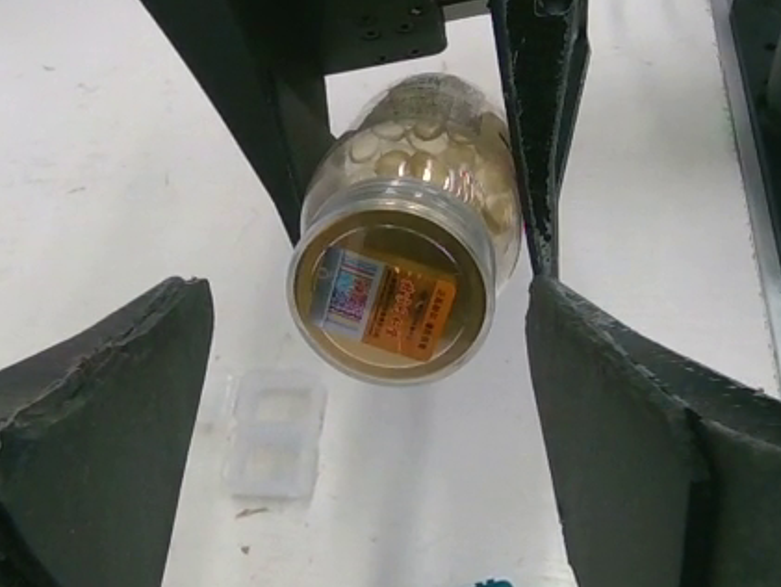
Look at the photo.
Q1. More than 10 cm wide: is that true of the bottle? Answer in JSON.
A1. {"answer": false}

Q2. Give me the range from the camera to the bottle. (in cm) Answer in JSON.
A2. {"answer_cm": 13.7}

